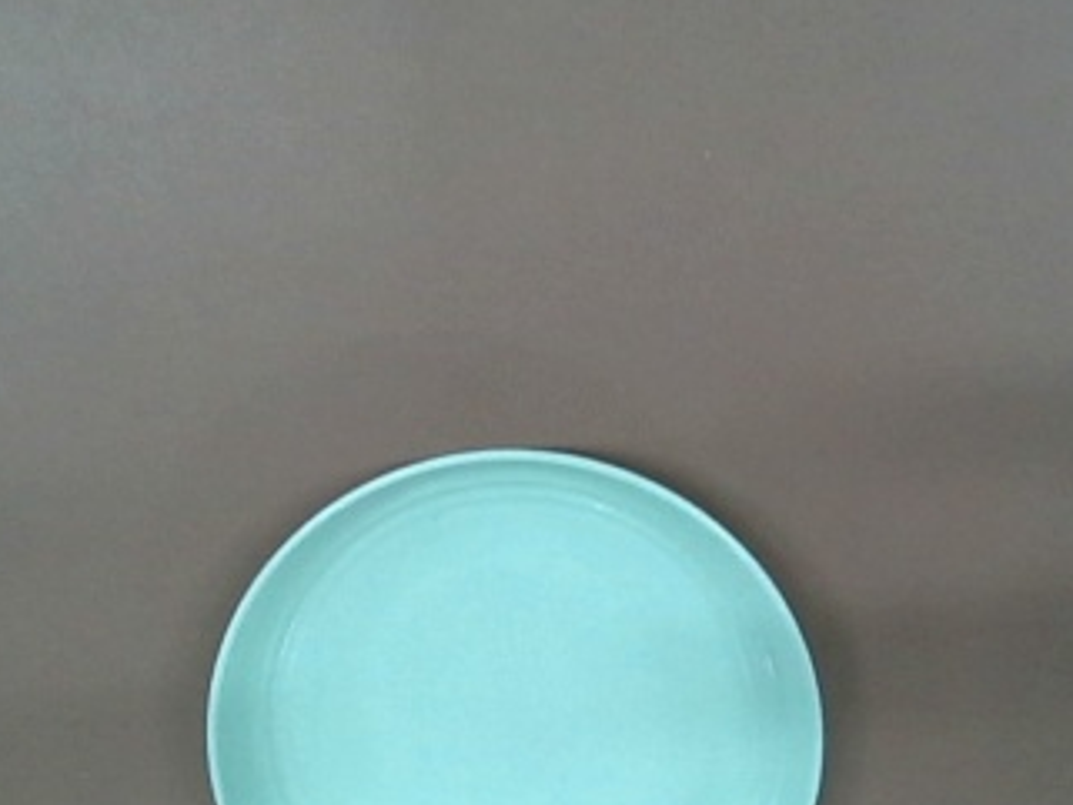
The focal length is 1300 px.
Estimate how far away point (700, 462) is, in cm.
42.1
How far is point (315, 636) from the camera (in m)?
0.431
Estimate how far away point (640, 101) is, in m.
0.399
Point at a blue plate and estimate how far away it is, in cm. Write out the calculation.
Position in the image: (516, 726)
Edge pixels: (208, 736), (820, 736)
Size in the image = 820 - 208 = 612 px
True size: about 19.8 cm
Depth = focal length * true size / size in the image = 1300 * 19.8 / 612 = 42.1 cm
